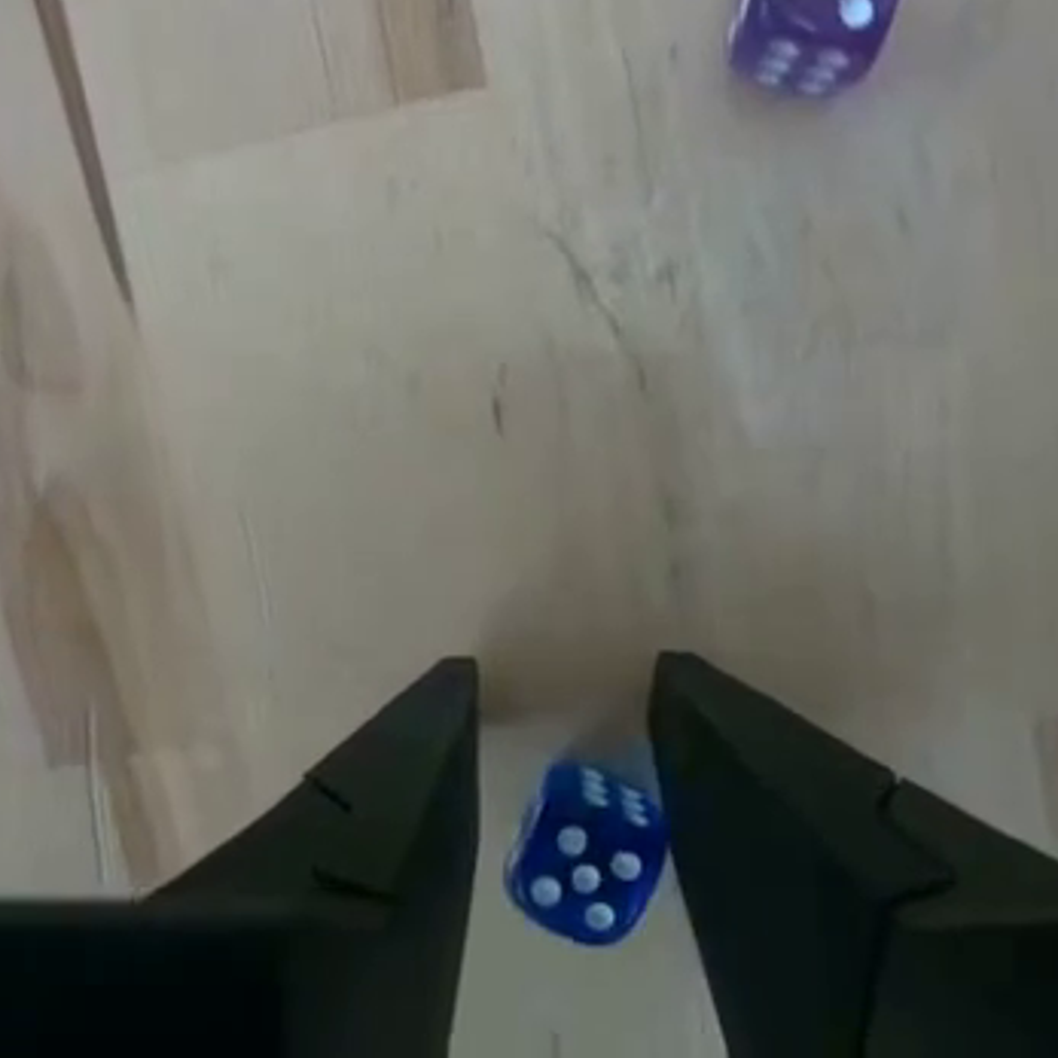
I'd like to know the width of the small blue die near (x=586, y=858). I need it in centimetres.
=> 1.5 centimetres
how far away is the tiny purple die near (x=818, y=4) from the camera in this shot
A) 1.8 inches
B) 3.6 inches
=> B)
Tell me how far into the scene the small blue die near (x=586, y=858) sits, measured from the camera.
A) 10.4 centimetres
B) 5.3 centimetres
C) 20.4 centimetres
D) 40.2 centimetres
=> A)
